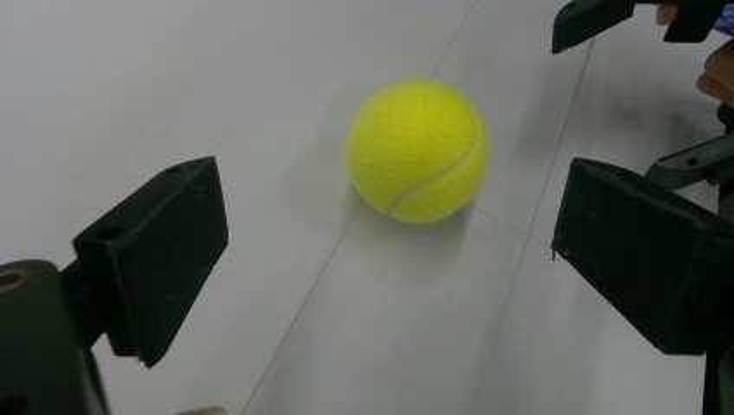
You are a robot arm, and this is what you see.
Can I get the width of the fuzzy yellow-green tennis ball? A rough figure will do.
about 6 cm

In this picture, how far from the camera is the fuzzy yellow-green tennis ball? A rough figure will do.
about 15 cm

